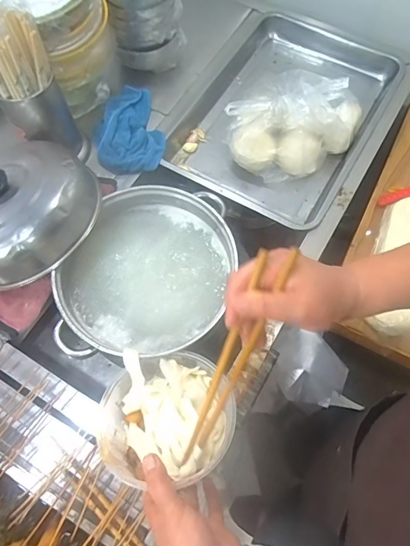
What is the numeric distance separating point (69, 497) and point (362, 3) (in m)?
1.265

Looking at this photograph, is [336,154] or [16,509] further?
[336,154]

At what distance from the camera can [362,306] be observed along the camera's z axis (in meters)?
0.364

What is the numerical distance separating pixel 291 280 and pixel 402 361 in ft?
1.535

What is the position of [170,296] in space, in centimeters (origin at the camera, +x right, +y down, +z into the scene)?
(-5.4, 3.7, 61.6)

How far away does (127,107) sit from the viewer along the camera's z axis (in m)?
0.778

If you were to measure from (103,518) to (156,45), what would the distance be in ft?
2.667

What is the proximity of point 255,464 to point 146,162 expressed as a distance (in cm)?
103.2

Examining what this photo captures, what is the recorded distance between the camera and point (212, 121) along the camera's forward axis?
2.821 ft

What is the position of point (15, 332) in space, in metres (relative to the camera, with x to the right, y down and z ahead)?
(-0.298, 0.094, 0.620)

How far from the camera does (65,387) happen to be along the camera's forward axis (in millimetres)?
594

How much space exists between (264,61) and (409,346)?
0.718m

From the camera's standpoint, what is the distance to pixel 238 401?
584 mm

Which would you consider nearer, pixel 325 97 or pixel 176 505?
pixel 176 505

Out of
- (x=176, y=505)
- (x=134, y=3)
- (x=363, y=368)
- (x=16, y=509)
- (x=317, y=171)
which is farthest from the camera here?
(x=363, y=368)

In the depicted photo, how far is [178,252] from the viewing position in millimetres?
640

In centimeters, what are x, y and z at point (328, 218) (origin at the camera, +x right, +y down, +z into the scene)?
(21.8, -9.7, 69.7)

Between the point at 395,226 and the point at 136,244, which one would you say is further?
the point at 395,226

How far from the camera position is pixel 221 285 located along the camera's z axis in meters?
0.617

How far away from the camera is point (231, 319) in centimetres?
36.0

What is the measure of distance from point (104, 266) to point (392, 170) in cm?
63.0

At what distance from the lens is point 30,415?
580mm

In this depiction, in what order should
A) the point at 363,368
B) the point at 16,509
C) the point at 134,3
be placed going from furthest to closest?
1. the point at 363,368
2. the point at 134,3
3. the point at 16,509
